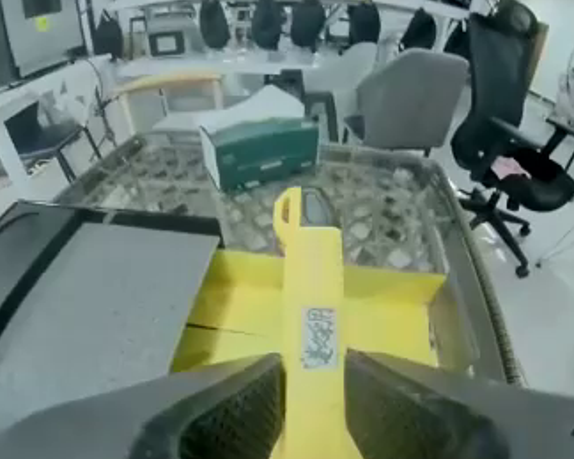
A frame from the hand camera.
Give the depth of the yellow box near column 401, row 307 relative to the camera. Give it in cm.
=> Roughly 24.0 cm from the viewpoint.
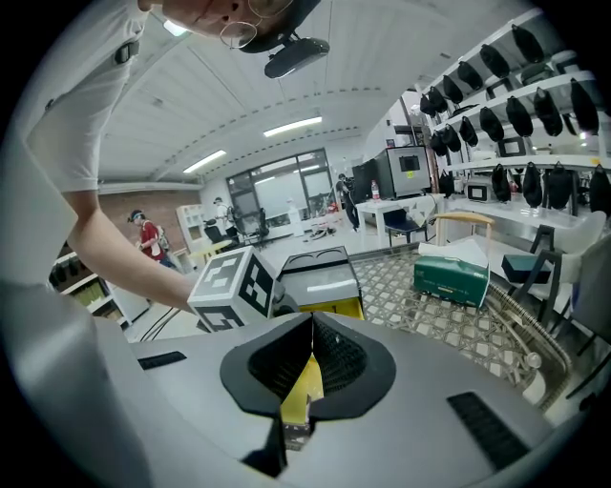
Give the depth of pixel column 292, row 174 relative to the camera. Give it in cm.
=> Roughly 407.5 cm from the viewpoint.
